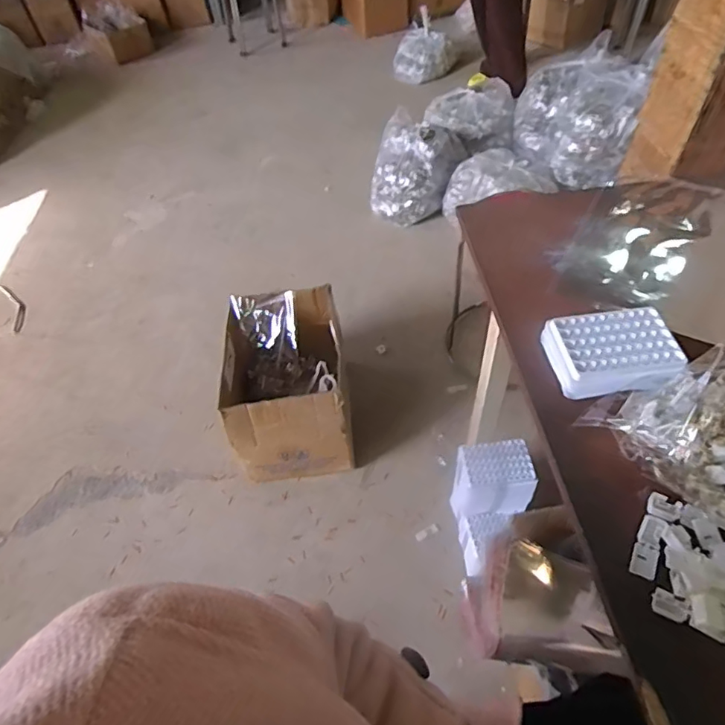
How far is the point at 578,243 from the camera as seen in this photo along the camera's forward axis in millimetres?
738

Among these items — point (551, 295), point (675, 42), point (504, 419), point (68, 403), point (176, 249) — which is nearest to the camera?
point (551, 295)

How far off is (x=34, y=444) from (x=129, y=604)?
1444 millimetres

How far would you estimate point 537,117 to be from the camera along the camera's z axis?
6.146 ft

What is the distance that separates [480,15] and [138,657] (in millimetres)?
2819

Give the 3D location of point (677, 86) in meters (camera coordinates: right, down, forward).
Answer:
(0.795, -0.696, 1.301)

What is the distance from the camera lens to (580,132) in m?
1.587

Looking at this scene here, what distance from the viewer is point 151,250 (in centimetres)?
196.0

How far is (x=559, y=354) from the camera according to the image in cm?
57.6

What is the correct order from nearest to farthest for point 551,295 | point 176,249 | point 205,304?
point 551,295, point 205,304, point 176,249

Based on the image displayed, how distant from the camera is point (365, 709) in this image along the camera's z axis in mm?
361

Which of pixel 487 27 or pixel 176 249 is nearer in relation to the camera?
pixel 176 249

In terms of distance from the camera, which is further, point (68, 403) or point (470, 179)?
point (470, 179)

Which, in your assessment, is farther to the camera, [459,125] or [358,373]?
[459,125]

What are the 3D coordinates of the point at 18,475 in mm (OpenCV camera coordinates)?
(-908, 298, 1361)

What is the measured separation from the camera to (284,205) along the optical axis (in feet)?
7.018

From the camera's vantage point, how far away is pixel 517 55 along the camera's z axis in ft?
8.082

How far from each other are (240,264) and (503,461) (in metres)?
1.257

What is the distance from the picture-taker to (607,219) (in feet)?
2.514

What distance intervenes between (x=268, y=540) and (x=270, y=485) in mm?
135

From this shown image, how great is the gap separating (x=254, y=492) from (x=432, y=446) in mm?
475

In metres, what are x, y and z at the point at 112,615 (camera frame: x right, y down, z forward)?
(-0.107, 0.109, 0.221)

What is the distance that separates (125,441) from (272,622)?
4.523 feet
